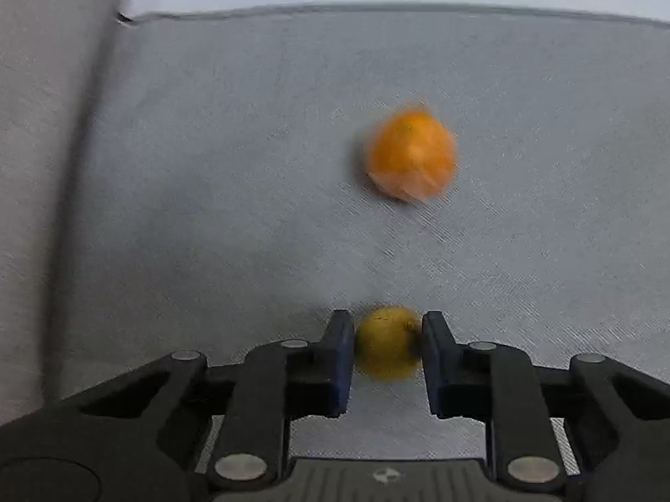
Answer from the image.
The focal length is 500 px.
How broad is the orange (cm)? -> 3.8
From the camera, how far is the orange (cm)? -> 19.5
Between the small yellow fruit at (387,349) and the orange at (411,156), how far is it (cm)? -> 8.0
